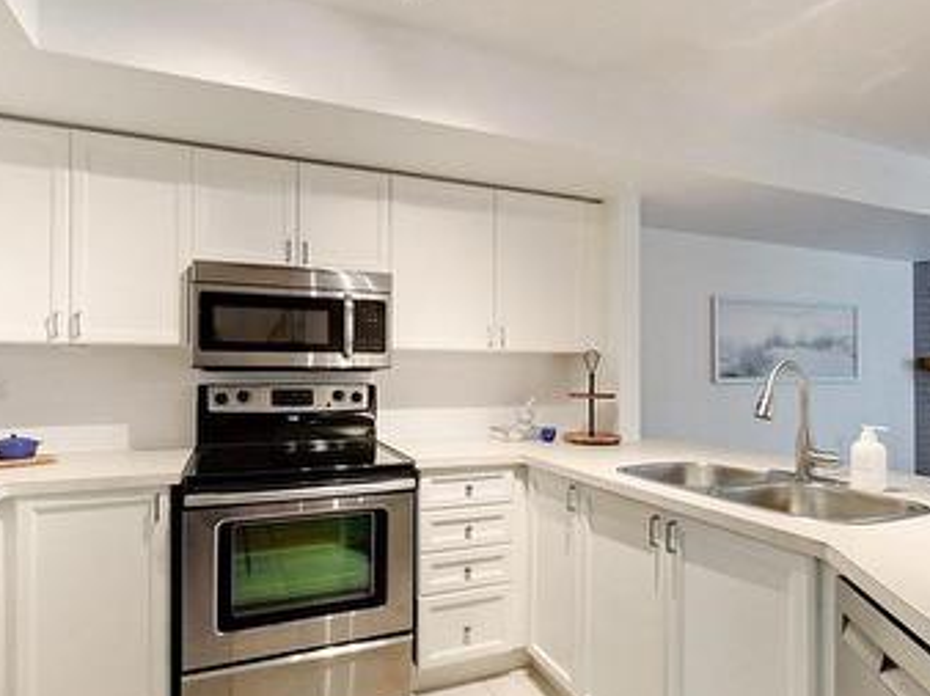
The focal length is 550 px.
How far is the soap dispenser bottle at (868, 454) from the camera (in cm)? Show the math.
Endpoints: (869, 425), (869, 492)
True size ≈ 18.6 cm
Size in the image = 492 − 425 = 67 px
Distance from the camera = focal length × true size / size in the image = 550 × 18.6 / 67 = 152.7 cm
